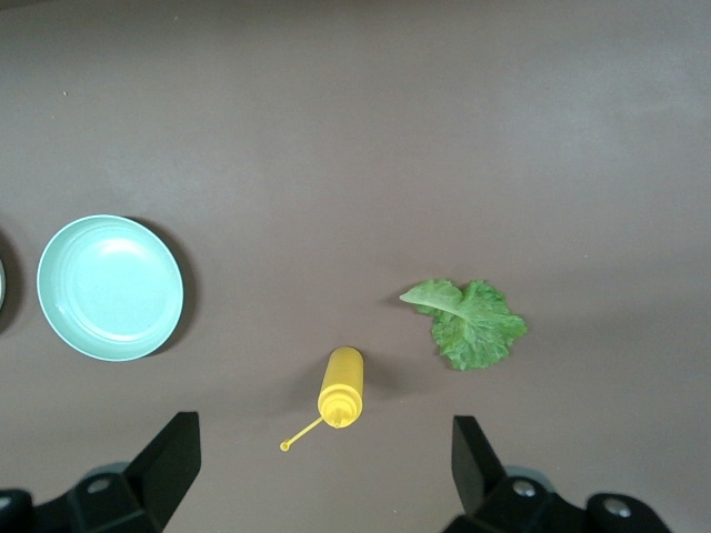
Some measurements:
If the green lettuce leaf started tipping sideways toward the yellow squeeze bottle at pixel (x=341, y=389), which side of the green lettuce leaf, left or right as the camera sees it, would need a brace?
A. left
B. right
Answer: A
If this photo were mirrored horizontally, would the green lettuce leaf appear to the right or left of the yellow squeeze bottle at pixel (x=341, y=389)?
A. left
B. right
Answer: A
